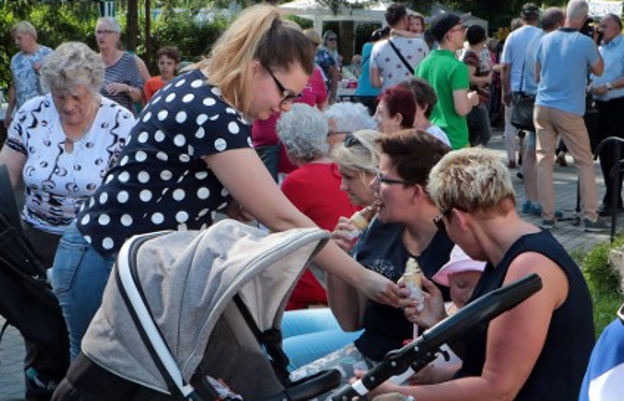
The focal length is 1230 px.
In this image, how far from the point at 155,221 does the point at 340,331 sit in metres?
1.26

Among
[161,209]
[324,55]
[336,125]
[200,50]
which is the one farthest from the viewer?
[200,50]

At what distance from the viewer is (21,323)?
478 cm

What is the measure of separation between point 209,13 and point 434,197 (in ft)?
117

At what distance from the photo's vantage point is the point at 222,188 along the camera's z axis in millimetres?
4027

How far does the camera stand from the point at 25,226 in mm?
5481

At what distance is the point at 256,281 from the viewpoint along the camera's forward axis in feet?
11.6

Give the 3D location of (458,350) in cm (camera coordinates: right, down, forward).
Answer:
(47, 48, 393)

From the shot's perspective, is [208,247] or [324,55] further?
[324,55]

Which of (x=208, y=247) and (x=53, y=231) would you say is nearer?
(x=208, y=247)

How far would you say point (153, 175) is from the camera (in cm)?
394

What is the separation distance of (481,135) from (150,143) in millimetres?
9611

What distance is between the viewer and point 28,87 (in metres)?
13.4

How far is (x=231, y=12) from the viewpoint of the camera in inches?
1455

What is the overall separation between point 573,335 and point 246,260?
1032mm

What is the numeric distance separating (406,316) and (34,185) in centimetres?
195

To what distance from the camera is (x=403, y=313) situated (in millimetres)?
4167

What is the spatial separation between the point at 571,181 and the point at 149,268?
11886 mm

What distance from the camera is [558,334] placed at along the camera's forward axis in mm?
3595

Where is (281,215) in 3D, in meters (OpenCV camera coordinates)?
(-0.09, 0.05, 3.85)

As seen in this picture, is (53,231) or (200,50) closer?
(53,231)

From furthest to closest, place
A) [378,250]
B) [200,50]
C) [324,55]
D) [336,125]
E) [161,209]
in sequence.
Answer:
1. [200,50]
2. [324,55]
3. [336,125]
4. [378,250]
5. [161,209]

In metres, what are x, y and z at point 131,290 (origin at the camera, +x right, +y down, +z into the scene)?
(-0.49, 0.24, 3.32)
